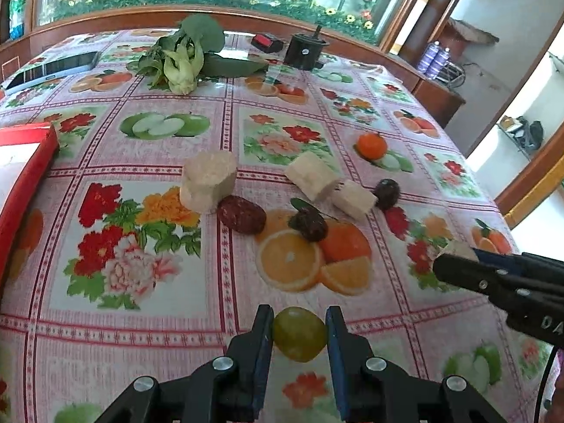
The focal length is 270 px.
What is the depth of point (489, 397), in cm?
15.3
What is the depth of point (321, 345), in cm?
11.0
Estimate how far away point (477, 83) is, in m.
1.093
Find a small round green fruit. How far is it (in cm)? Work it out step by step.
Pixel: (298, 334)
Endpoints: (278, 313), (319, 353)
Size in the image = sqrt((319 - 278)^2 + (353 - 313)^2) = 57 px
Real size: about 2.5 cm
Depth = focal length * real size / size in the image = 270 * 2.5 / 57 = 11.8 cm
